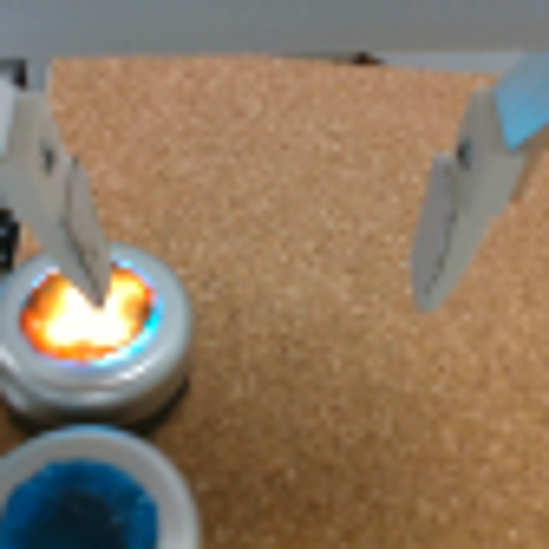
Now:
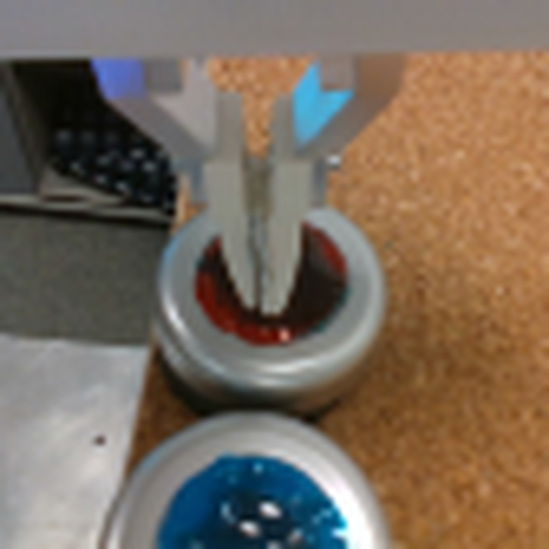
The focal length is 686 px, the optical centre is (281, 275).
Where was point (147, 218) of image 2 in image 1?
hidden
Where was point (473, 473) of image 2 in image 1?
[282, 463]
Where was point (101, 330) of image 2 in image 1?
out of view
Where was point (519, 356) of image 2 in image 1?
[318, 364]
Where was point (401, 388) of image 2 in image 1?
[220, 401]
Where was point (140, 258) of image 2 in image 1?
hidden
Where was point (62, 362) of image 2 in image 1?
out of view
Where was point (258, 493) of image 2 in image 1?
[80, 487]
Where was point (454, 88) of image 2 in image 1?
[258, 151]
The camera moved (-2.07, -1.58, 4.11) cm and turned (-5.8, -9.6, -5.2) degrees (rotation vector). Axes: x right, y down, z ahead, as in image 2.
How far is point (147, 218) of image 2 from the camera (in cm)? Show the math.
In image 1: hidden, so can't triangulate
Estimated depth ≈ 171.3 cm
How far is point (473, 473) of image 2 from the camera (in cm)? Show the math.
In image 1: (282, 463)
Lens distortion: small
Corrected for the turn = (282, 463) rotated by (5.8, 9.6, 5.2) degrees = (383, 396)
Shift in x = 383 - 473 = -90 px
Pixels from centre = 383 - 281 = 102 px
Depth = (focal length * move right - pixels from centre * move ahead) / shift = (686 * (-2.07) - 102 * 4.11) / (-90) = (-1420.02 - 419.22) / (-90) = -1839.24 / (-90) = 20.4 cm
